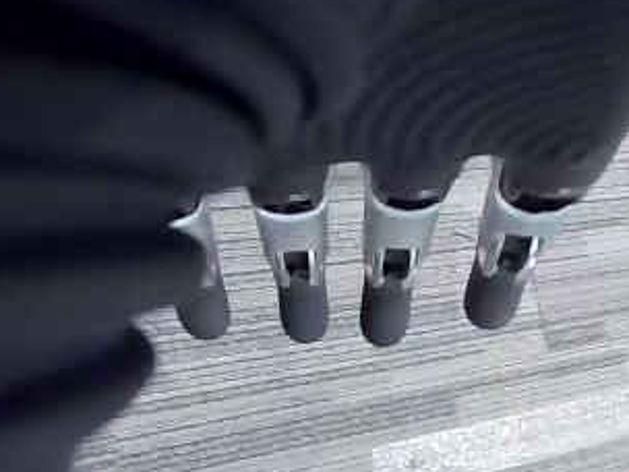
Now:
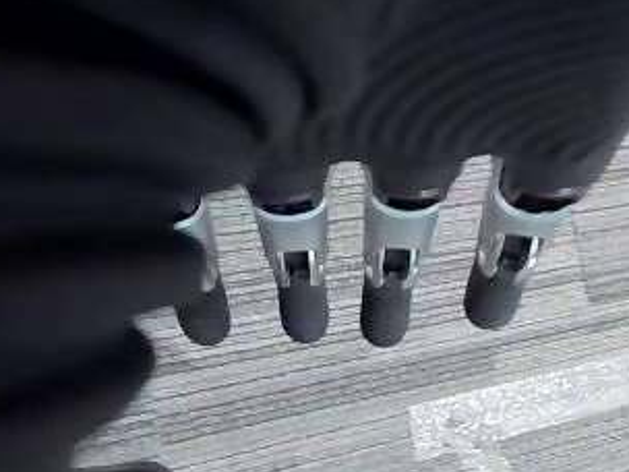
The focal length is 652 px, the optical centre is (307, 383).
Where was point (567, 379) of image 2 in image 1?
[526, 423]
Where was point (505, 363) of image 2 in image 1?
[466, 406]
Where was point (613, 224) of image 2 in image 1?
[570, 274]
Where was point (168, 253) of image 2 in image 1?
on the gripper
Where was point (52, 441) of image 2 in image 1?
on the gripper
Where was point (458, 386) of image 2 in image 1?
[420, 428]
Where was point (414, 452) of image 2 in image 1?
out of view
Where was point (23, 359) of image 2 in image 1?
on the gripper
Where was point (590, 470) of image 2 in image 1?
out of view
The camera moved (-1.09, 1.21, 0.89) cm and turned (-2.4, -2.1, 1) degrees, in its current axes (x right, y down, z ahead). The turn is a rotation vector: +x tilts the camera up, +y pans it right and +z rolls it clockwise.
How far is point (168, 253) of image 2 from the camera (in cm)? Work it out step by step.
Same point in image 1: it moves with the camera, so can't triangulate
Depth ≈ 7.1 cm
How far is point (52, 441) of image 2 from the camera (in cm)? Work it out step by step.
Same point in image 1: it moves with the camera, so can't triangulate
Depth ≈ 7.0 cm
